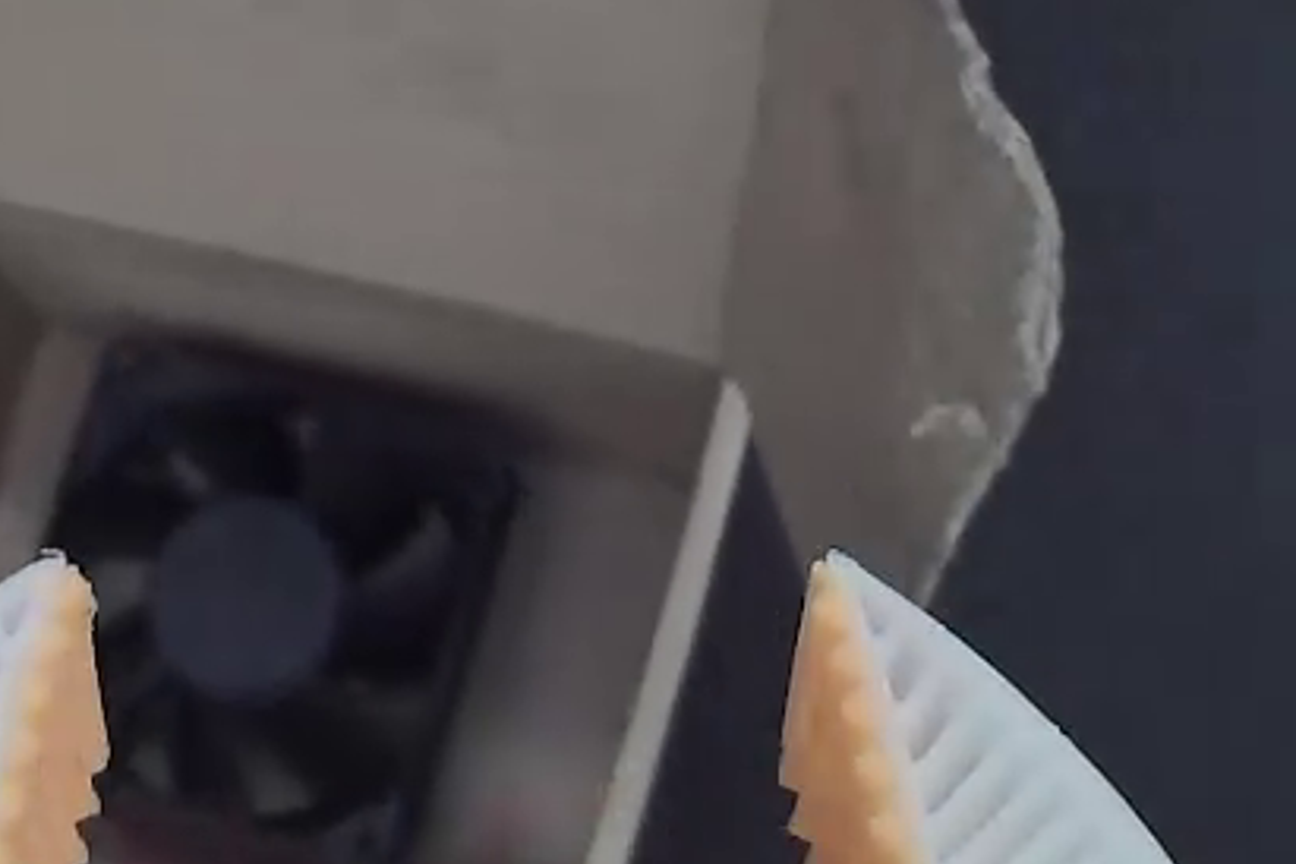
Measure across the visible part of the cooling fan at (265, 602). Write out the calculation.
Actual span: about 10.1 cm
Opposite edges: (220, 828), (310, 380)
Apparent span = sqrt((310 - 220)^2 + (828 - 380)^2) = 457 px
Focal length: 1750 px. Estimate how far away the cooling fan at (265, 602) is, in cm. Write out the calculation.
Depth = focal length * actual span / apparent span = 1750 * 10.1 / 457 = 38.7 cm
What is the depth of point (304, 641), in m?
0.355
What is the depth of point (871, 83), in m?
0.219
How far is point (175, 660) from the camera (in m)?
0.356
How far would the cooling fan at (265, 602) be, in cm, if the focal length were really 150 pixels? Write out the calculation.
Depth = focal length * actual span / apparent span = 150 * 10.1 / 457 = 3.3 cm
